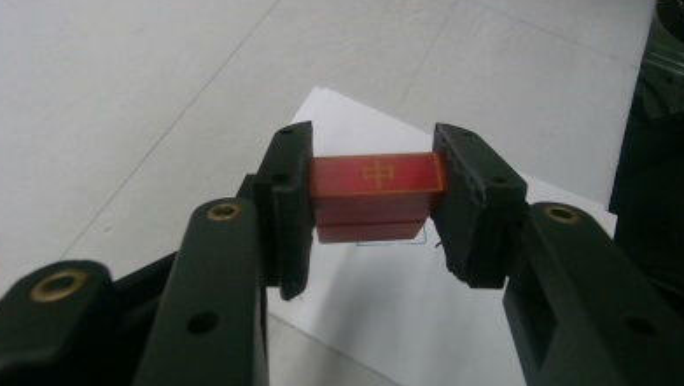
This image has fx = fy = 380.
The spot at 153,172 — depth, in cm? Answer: 17.4cm
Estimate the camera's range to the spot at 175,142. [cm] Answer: 18.0cm
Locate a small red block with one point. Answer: 376,194
